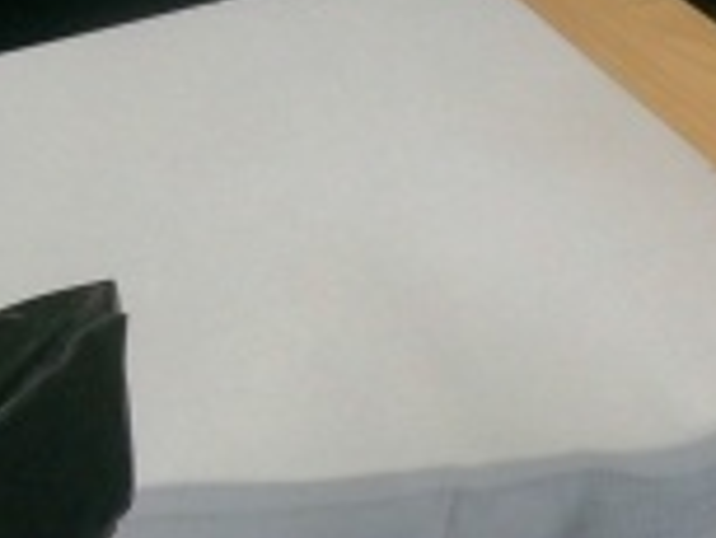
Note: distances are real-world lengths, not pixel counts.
Question: Give me the direct distance from the point at [713, 311] to the point at [414, 456].
Answer: Approximately 11.4 centimeters.

Question: Is the point at [343, 166] more distant from the camera than 15 centimeters? Reply YES or NO.
Answer: YES

Question: Camera distance of the point at [713, 311]?
Answer: The point at [713, 311] sits about 32.4 centimeters away.

